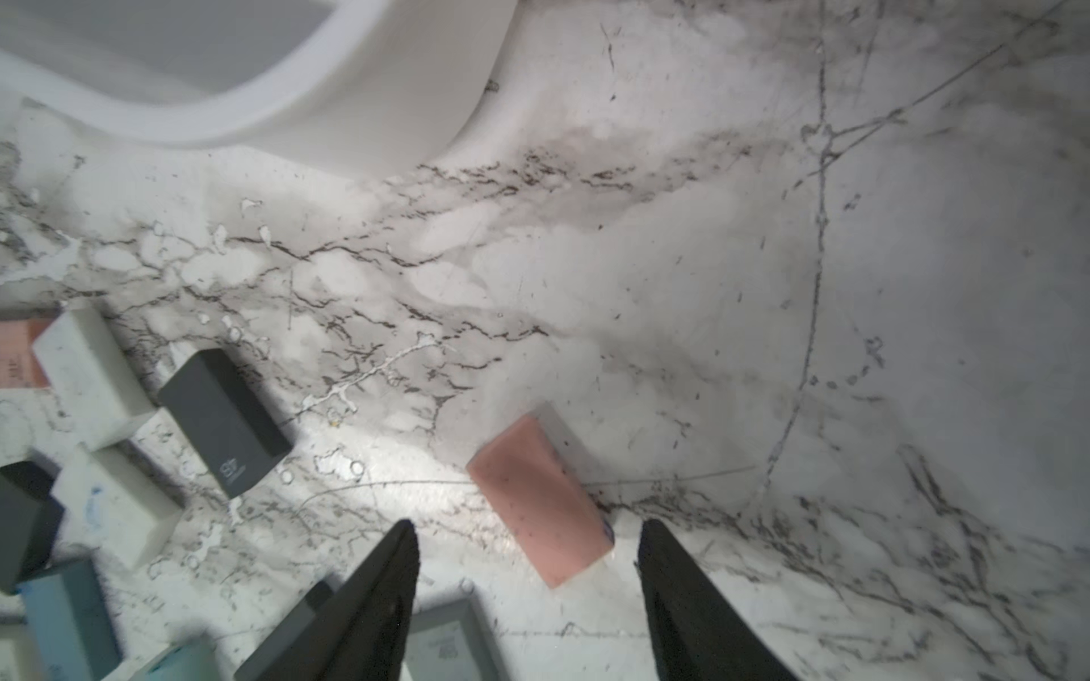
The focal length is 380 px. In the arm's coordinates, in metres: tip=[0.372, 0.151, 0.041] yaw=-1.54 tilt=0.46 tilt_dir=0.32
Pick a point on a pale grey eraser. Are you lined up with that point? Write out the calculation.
Pale grey eraser: at (96, 386)
Spot straight below the gripper: (543, 505)
Offset right in the image ~ -0.164 m
Offset up in the image ~ 0.028 m
Image right, in the arm's axes = (cos(yaw), sin(yaw)) = (cos(-1.54), sin(-1.54)) = (0.031, -1.000)
Image up, in the arm's axes = (-sin(yaw), cos(yaw)) = (1.000, 0.031)
Move = offset right * image right + offset up * image up = -0.164 * (0.031, -1.000) + 0.028 * (1.000, 0.031) = (0.023, 0.165) m
Goal = tip + move = (0.372, 0.151) + (0.023, 0.165) = (0.395, 0.316) m
Length of the move = sqrt(0.023**2 + 0.165**2) = 0.167 m
Lined up (within 0.02 m)? 0.167 >= 0.02, so no
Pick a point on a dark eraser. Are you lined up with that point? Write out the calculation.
Dark eraser: at (240, 443)
Spot straight below the gripper: (543, 505)
Offset right in the image ~ -0.105 m
Offset up in the image ~ 0.012 m
Image right, in the arm's axes = (cos(yaw), sin(yaw)) = (cos(-1.54), sin(-1.54)) = (0.031, -1.000)
Image up, in the arm's axes = (-sin(yaw), cos(yaw)) = (1.000, 0.031)
Move = offset right * image right + offset up * image up = -0.105 * (0.031, -1.000) + 0.012 * (1.000, 0.031) = (0.009, 0.105) m
Goal = tip + move = (0.372, 0.151) + (0.009, 0.105) = (0.381, 0.256) m
Length of the move = sqrt(0.009**2 + 0.105**2) = 0.105 m
Lined up (within 0.02 m)? 0.105 >= 0.02, so no
